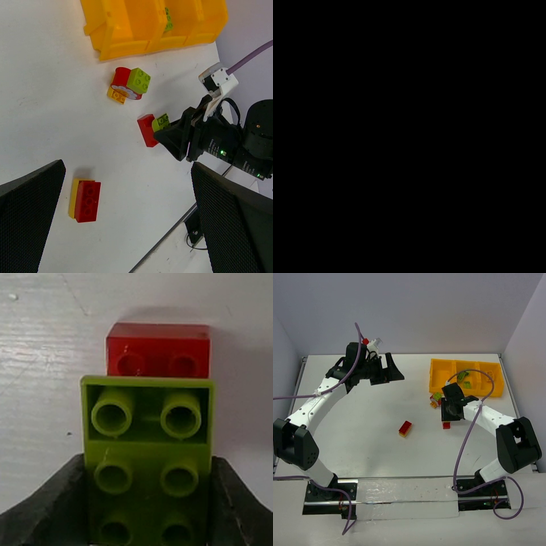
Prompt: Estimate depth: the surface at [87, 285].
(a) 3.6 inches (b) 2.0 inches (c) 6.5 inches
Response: c

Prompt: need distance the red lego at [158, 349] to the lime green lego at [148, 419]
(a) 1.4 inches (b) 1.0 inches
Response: b

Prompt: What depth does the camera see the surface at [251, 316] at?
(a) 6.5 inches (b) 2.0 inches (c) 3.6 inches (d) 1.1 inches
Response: a

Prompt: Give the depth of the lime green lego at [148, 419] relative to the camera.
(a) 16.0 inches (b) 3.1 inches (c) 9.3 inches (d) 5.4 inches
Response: d

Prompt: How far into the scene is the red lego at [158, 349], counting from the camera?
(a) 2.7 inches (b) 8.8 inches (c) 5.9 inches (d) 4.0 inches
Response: c

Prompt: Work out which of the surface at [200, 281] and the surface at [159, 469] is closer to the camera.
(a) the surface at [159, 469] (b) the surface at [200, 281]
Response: a

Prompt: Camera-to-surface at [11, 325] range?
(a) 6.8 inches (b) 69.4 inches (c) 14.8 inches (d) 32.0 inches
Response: a

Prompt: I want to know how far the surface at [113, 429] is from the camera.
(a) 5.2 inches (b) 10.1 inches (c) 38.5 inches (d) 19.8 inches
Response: a

